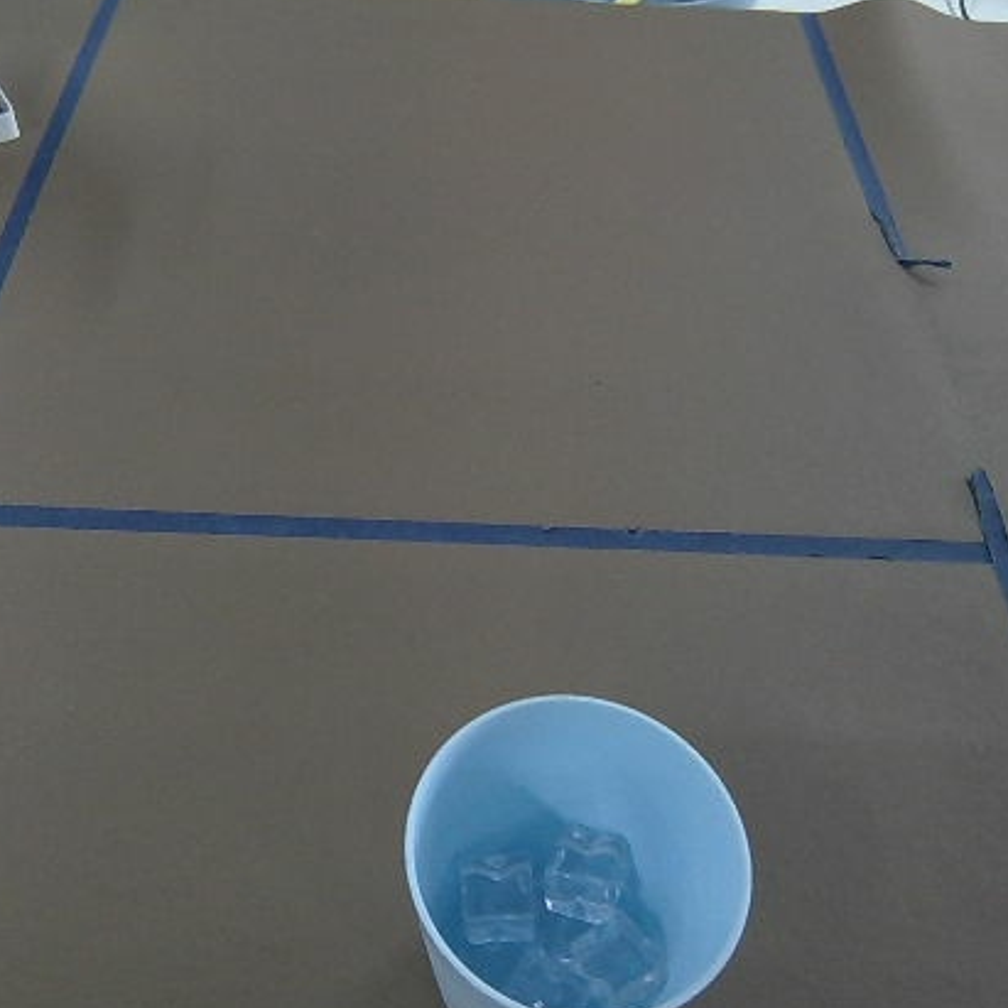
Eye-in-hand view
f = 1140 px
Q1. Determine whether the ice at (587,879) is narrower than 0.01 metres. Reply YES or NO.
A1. NO

